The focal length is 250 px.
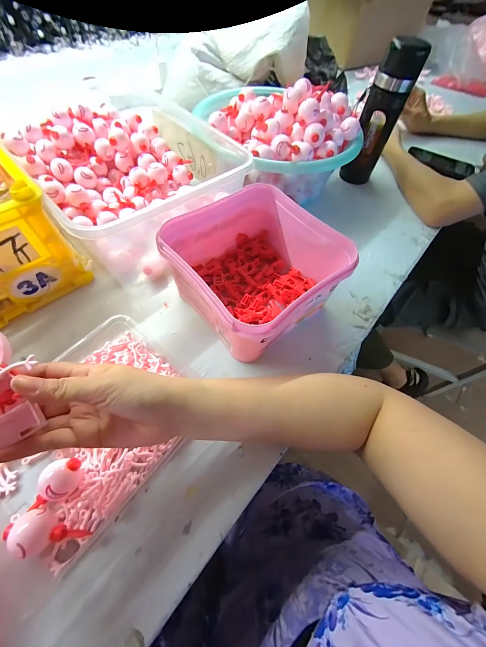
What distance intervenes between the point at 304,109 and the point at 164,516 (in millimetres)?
593

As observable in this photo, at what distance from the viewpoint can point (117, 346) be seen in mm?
318

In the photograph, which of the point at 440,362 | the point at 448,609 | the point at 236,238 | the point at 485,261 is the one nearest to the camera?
the point at 448,609

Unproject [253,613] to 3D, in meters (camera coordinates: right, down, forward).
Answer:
(0.013, 0.356, 0.312)

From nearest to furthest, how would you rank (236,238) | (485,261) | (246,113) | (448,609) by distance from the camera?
(448,609) < (236,238) < (246,113) < (485,261)

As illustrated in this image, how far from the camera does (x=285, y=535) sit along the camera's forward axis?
0.403 m

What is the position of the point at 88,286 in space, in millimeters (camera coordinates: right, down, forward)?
(-240, -58, 395)

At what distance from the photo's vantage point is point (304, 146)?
0.409 m

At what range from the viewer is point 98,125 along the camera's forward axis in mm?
475

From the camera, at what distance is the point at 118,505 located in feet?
0.807

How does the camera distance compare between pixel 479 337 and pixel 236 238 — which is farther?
pixel 479 337

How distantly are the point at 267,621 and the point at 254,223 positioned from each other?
0.525 m

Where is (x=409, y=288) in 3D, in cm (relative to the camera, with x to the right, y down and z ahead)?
(46.7, -9.9, 71.2)

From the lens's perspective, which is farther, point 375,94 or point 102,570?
point 375,94

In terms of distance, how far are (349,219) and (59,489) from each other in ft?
1.990

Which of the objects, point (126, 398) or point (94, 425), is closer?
point (126, 398)

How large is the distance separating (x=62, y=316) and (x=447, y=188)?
0.705m

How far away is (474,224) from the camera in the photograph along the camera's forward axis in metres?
0.850

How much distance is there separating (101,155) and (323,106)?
0.404 meters

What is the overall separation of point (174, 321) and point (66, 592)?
0.287 meters

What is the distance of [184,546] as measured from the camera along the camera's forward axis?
0.244 meters

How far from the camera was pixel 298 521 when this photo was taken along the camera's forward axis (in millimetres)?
412

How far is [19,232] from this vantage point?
0.297 m
